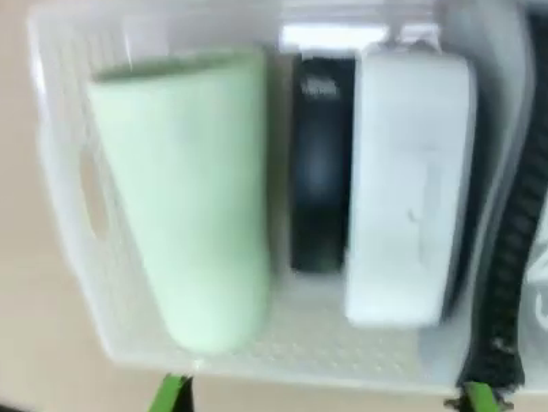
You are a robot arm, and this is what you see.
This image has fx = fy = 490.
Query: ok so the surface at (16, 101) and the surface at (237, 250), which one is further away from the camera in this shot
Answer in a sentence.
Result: For the surface at (16, 101) versus the surface at (237, 250), the deeper object is the surface at (16, 101).
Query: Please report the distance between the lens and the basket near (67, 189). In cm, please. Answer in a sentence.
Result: The basket near (67, 189) is at a depth of 25.0 centimeters.
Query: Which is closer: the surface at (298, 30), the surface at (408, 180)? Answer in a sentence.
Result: Of the surface at (298, 30) and the surface at (408, 180), nearest the camera position is the surface at (408, 180).
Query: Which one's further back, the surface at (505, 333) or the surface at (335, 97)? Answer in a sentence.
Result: Of the two, the surface at (505, 333) and the surface at (335, 97), the farther is the surface at (335, 97).
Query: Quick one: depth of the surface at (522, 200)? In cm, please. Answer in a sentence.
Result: Relative to the camera, the surface at (522, 200) sits at a depth of 16.6 centimeters.
